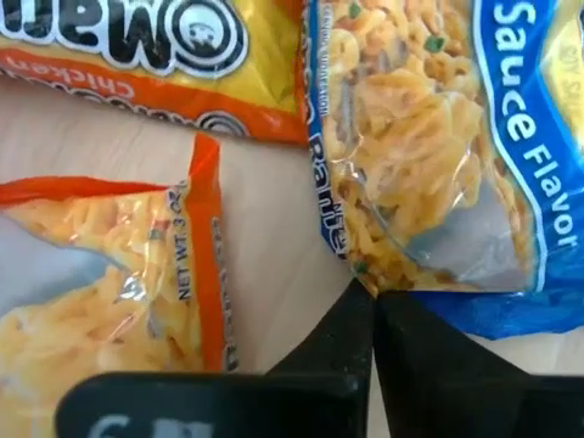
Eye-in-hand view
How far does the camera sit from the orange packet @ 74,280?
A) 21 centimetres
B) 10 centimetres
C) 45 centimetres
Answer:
B)
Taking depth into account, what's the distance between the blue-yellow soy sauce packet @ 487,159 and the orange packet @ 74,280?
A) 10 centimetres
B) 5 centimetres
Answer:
A)
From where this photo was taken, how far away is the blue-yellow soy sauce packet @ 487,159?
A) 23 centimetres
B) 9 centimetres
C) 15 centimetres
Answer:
B)
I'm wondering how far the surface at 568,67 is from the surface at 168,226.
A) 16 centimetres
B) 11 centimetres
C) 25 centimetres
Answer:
B)
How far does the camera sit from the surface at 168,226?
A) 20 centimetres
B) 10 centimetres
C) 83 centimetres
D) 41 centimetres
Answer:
B)
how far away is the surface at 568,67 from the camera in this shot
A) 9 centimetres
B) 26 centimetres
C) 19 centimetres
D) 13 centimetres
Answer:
A)
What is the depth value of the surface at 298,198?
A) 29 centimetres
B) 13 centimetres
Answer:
B)
